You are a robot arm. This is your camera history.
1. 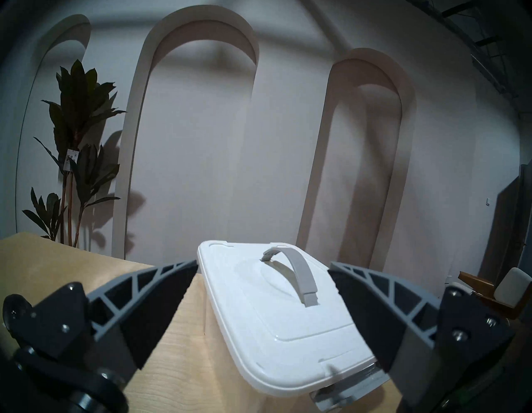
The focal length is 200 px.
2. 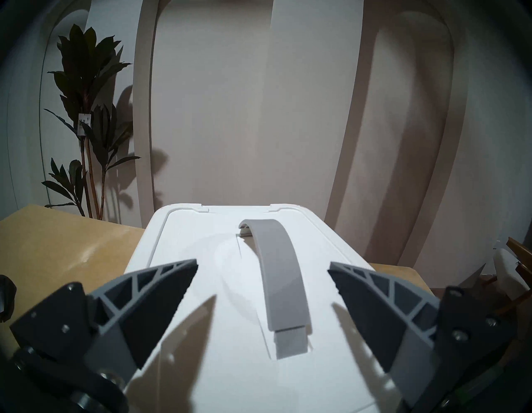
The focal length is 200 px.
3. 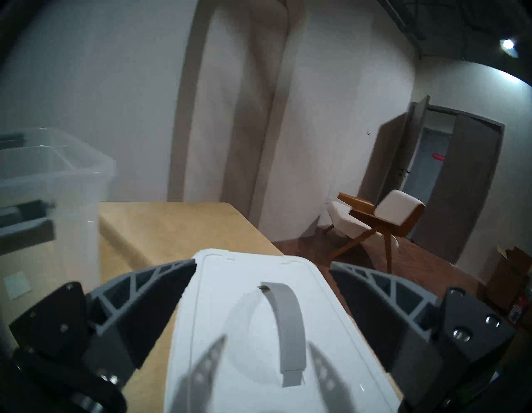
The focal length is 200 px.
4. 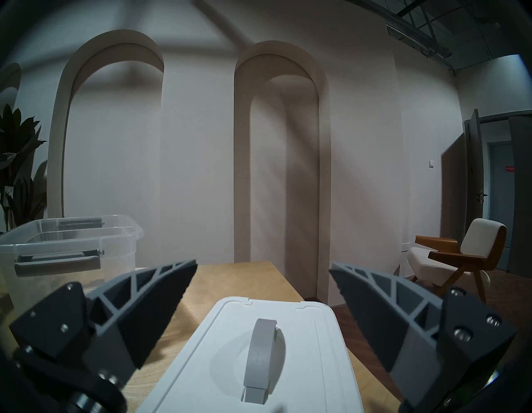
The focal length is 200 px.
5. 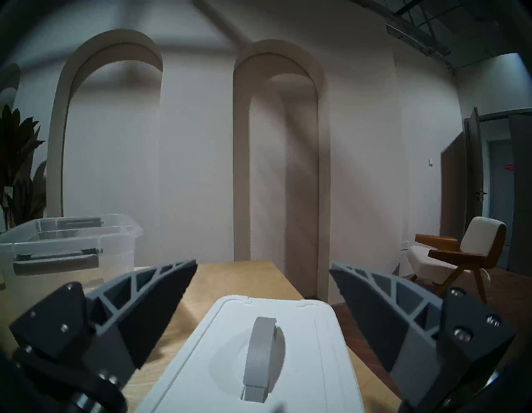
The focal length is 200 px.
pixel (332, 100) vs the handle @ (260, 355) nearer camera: The handle @ (260, 355)
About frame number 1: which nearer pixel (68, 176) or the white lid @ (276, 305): The white lid @ (276, 305)
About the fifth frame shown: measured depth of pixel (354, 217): 1.7m
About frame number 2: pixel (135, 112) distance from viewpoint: 1.2m
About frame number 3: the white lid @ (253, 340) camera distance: 0.2m
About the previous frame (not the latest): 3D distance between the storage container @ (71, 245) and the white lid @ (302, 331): 0.3m
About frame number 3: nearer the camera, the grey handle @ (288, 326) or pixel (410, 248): The grey handle @ (288, 326)
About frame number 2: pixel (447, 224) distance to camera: 1.3m
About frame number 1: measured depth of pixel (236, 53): 1.4m
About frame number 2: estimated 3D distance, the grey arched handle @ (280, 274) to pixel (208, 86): 1.4m
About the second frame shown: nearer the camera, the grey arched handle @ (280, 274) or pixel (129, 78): The grey arched handle @ (280, 274)
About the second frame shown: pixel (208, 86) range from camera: 1.2m
